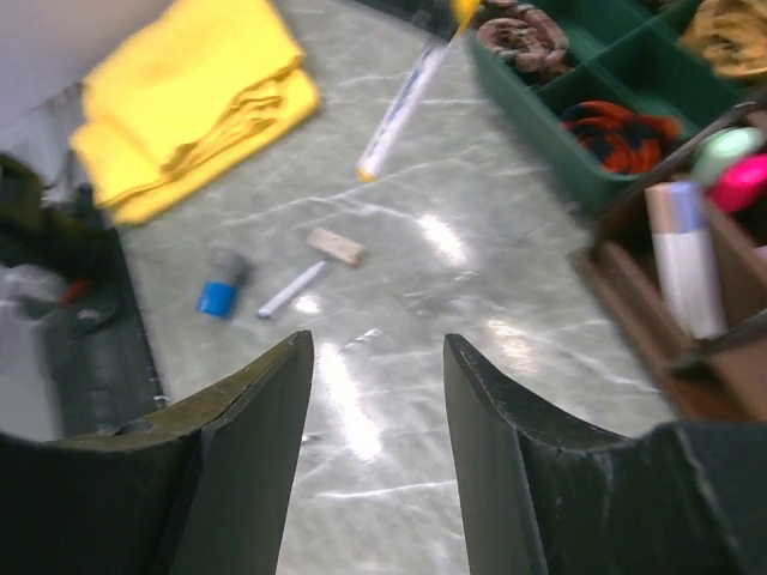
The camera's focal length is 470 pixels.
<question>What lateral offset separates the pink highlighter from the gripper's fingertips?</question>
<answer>From here, 20 centimetres right.</answer>
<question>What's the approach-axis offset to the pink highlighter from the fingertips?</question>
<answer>13 centimetres.</answer>
